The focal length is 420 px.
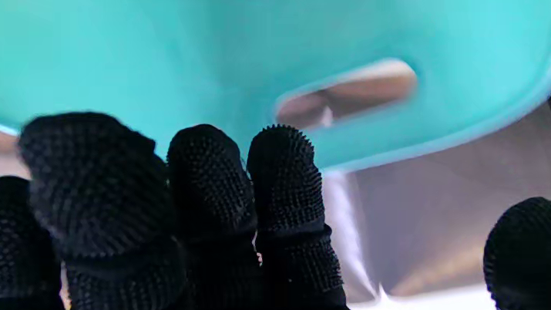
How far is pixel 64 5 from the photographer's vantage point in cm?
16.6

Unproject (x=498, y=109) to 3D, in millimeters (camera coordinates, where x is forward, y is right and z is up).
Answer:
(194, 91, 18)

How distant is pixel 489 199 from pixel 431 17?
0.770ft

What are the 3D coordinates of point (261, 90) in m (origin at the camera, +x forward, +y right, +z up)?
(0.254, -0.009, 0.037)

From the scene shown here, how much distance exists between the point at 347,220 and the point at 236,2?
0.650ft

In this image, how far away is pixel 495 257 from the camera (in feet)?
0.253

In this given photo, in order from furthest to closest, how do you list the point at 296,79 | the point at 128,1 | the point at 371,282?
the point at 371,282
the point at 296,79
the point at 128,1

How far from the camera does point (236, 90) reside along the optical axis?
25.5 cm

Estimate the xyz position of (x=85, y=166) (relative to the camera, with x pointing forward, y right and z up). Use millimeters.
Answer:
(50, -24, -1)

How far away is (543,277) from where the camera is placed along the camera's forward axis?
0.071m

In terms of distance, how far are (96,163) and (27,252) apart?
0.030m

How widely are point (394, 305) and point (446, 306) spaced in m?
0.040

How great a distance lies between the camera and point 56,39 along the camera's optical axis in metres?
0.159

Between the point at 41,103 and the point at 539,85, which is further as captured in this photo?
the point at 539,85

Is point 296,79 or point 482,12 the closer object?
point 482,12

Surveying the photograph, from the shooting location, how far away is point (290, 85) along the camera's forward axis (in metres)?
0.250

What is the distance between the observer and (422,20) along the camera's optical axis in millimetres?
223

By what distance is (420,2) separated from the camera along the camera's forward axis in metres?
0.225

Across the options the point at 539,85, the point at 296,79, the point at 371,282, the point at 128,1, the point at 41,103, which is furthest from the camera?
the point at 371,282

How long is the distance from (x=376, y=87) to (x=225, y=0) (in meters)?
0.206

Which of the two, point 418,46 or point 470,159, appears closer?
point 418,46

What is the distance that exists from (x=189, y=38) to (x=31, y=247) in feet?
0.667

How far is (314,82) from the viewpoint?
24.7 centimetres
